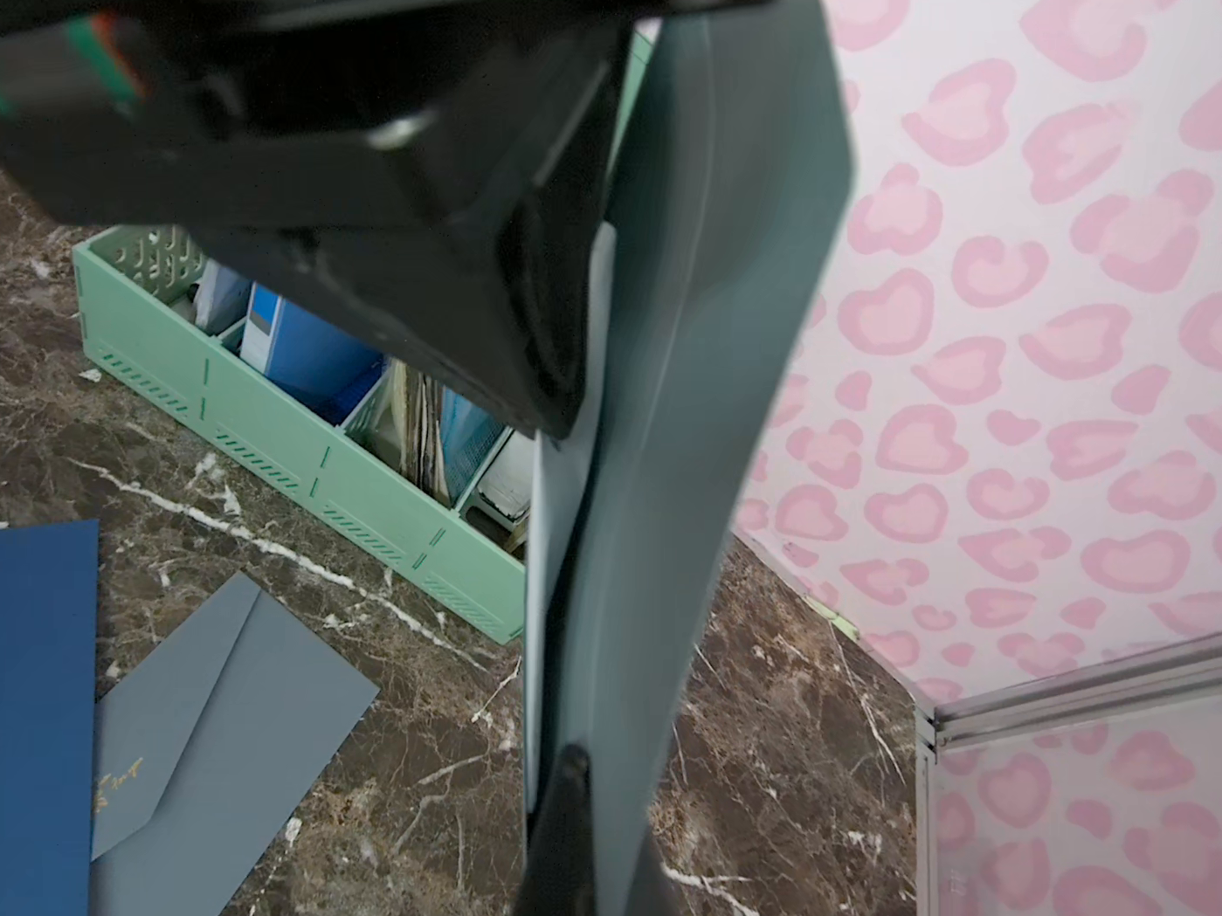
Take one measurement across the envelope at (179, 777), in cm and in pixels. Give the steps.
Actual size ≈ 10.4 cm
Edge pixels: (97, 719), (270, 843)
Size in pixels = √((270 − 97)² + (843 − 719)²) = 213 px
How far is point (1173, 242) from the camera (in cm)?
40.0
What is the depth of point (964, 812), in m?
0.628
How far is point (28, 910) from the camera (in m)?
0.250
